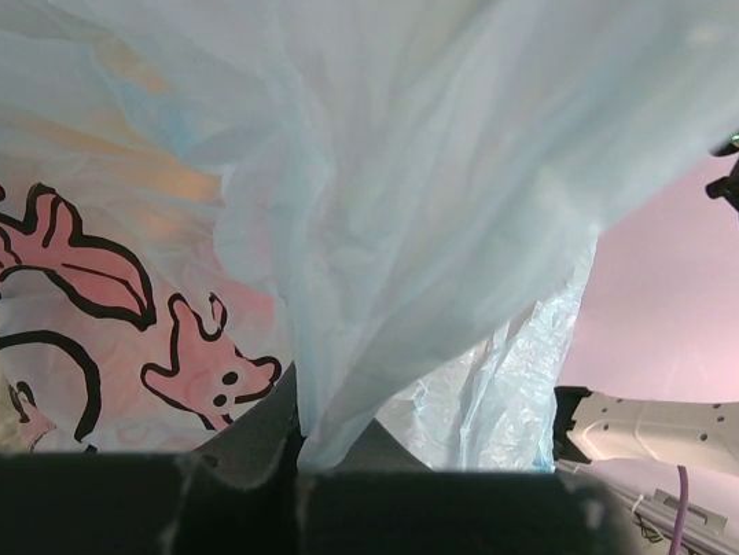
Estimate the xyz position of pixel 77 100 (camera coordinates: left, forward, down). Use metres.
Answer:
(0.136, 0.245, -0.082)

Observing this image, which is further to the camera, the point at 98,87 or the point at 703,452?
the point at 703,452

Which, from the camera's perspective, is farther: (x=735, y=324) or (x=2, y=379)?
(x=735, y=324)

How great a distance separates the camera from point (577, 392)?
2.102 ft

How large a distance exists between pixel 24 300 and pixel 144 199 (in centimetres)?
7.6

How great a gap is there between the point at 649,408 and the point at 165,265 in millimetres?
496

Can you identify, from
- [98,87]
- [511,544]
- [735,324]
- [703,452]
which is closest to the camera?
[511,544]

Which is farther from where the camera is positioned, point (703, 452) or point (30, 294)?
point (703, 452)

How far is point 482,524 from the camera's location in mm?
31

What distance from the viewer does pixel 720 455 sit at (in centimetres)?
47.0

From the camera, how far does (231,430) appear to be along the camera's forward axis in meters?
0.089

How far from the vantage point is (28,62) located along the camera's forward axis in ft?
0.748

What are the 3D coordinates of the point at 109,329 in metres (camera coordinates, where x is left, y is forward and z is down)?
(0.131, 0.263, 0.026)

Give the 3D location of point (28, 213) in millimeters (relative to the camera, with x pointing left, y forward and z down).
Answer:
(160, 244, -30)

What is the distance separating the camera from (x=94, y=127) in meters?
0.253

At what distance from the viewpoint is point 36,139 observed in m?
0.240

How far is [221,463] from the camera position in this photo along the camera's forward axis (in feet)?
0.238

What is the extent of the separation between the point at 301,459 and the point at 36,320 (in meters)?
0.228

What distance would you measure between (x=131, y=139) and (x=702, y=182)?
774 mm

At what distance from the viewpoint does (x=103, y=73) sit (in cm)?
24.5

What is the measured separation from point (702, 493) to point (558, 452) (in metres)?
0.398

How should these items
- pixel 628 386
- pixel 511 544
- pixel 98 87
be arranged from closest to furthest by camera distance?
pixel 511 544 < pixel 98 87 < pixel 628 386

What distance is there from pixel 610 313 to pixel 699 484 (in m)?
0.297
